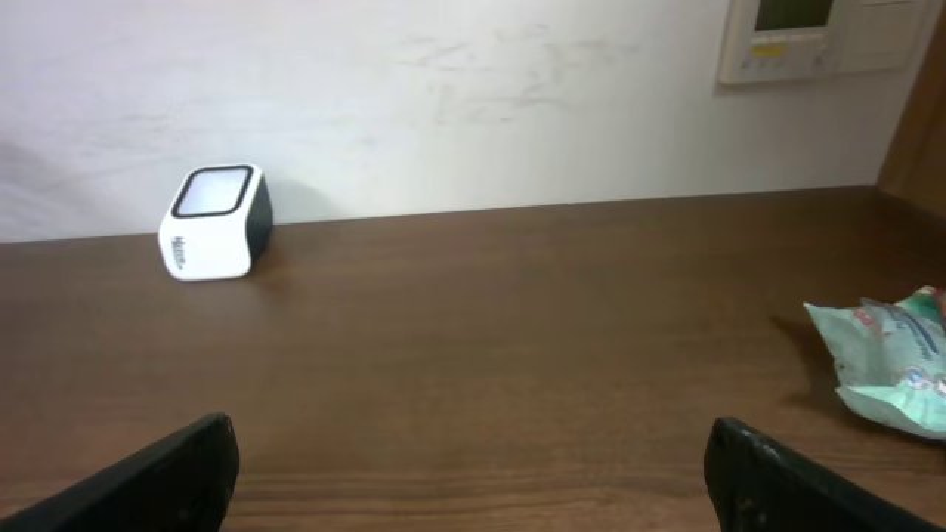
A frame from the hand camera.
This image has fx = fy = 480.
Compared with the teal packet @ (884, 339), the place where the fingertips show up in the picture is lower.
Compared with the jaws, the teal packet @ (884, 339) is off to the right.
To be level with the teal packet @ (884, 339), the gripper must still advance 188 millimetres.
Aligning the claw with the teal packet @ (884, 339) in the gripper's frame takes 266 millimetres right and 100 millimetres down.
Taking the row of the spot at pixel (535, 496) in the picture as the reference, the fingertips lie above it.
